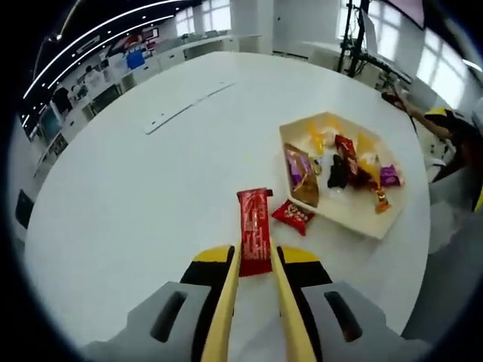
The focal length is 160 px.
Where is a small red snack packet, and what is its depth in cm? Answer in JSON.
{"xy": [292, 215], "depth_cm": 16.2}
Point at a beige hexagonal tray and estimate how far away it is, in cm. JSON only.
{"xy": [348, 207], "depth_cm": 17.3}
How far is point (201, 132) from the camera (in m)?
0.270
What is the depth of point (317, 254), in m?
0.149
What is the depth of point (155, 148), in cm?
25.5
